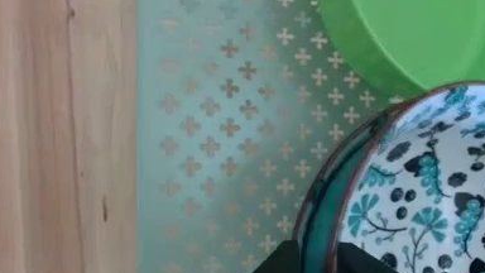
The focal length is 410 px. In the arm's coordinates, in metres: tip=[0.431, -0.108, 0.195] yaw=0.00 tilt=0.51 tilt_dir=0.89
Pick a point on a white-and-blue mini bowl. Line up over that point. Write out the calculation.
White-and-blue mini bowl: at (466, 228)
Spot straight below the gripper: (254, 237)
Offset right in the image: about 0.070 m
Offset up in the image: about 0.005 m
Image right, in the arm's axes = (cos(yaw), sin(yaw)) = (cos(0.00), sin(0.00)) = (1.000, 0.000)
Image up, in the arm's axes = (-sin(yaw), cos(yaw)) = (0.000, 1.000)
Move = offset right * image right + offset up * image up = 0.070 * (1.000, 0.000) + 0.005 * (0.000, 1.000) = (0.070, 0.005) m
New position = tip + move = (0.431, -0.108) + (0.070, 0.005) = (0.501, -0.103) m
Distance to move = sqrt(0.070^2 + 0.005^2) = 0.070 m
Lined up to begin with (within 0.02 m)? 0.070 >= 0.02, so no
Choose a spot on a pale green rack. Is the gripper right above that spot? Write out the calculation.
Pale green rack: at (215, 147)
Spot straight below the gripper: (254, 237)
Offset right in the image: about -0.016 m
Offset up in the image: about 0.036 m
Image right, in the arm's axes = (cos(yaw), sin(yaw)) = (cos(0.00), sin(0.00)) = (1.000, 0.000)
Image up, in the arm's axes = (-sin(yaw), cos(yaw)) = (0.000, 1.000)
Move = offset right * image right + offset up * image up = -0.016 * (1.000, 0.000) + 0.036 * (0.000, 1.000) = (-0.016, 0.036) m
New position = tip + move = (0.431, -0.108) + (-0.016, 0.036) = (0.415, -0.072) m
Distance to move = sqrt((-0.016)^2 + 0.036^2) = 0.039 m
Lined up (within 0.02 m)? 0.039 >= 0.02, so no
